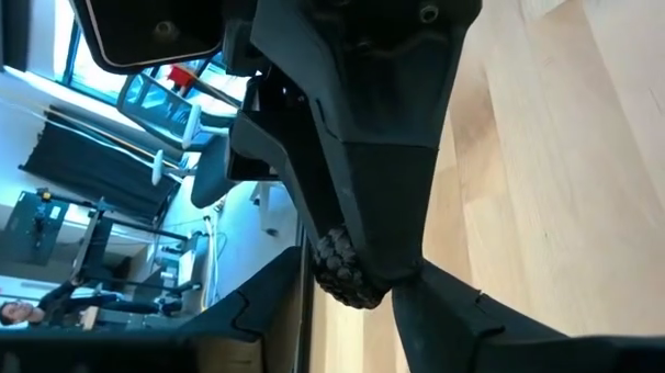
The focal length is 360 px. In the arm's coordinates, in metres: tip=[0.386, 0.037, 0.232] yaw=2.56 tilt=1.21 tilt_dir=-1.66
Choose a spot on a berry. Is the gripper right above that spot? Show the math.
Berry: pixel (348, 269)
Where the gripper would land: (613, 359)
Gap right in the image ≈ 0.016 m (measured parallel to the ground, though from here the point appears left of the landing spot)
Gap up in the image ≈ -0.012 m (measured parallel to the ground, though from here the point appears above the landing spot)
Image right, in the arm's axes = (cos(yaw), sin(yaw)) = (cos(2.56), sin(2.56)) = (-0.836, 0.549)
Image up, in the arm's axes = (-sin(yaw), cos(yaw)) = (-0.549, -0.836)
Move = gap right × image right + gap up × image up = 0.016 × (-0.836, 0.549) + (-0.012) × (-0.549, -0.836) = (-0.007, 0.019) m
New position = tip + move = (0.386, 0.037) + (-0.007, 0.019) = (0.379, 0.056) m
Distance to move = √((-0.007)² + 0.019²) = 0.02025 m
Lined up (within 0.02 m)? 0.02025 ≥ 0.02, so no
